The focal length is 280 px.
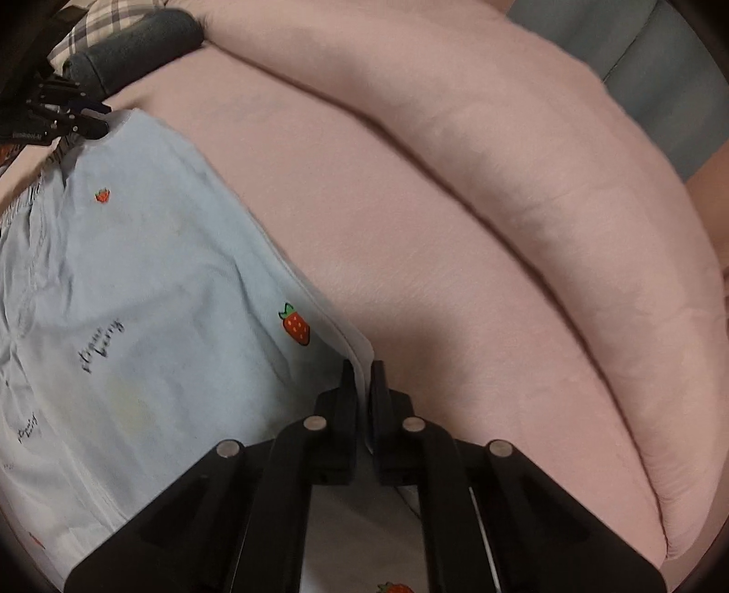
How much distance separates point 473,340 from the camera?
0.374 ft

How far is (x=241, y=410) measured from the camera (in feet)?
0.366

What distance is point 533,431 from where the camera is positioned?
0.333ft

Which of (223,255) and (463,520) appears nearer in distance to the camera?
(463,520)

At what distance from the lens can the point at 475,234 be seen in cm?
13.7

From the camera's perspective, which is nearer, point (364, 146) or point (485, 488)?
point (485, 488)

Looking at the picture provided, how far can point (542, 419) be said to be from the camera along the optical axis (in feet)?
0.342

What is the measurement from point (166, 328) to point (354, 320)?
0.310 ft

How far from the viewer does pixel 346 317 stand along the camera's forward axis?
11.2 cm

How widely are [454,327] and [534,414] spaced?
5.8 centimetres

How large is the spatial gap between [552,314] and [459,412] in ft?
0.250

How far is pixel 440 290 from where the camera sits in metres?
0.120

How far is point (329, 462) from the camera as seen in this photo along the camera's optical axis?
6.6 cm

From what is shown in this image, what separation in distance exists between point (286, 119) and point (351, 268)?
115 millimetres

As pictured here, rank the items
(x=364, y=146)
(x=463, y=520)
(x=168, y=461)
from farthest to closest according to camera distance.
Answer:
(x=364, y=146) > (x=168, y=461) > (x=463, y=520)

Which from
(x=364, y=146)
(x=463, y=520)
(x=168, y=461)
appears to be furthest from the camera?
(x=364, y=146)

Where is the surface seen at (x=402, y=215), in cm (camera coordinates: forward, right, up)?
(13.2, 1.8, 3.9)

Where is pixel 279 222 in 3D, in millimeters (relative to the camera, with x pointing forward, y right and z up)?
(120, -38, 33)

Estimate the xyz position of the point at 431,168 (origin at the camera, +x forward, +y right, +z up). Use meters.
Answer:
(0.146, 0.038, 0.072)

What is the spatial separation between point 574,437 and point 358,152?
0.640 feet

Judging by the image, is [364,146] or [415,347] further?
[364,146]

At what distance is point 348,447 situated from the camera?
70 millimetres

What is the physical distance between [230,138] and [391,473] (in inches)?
7.20
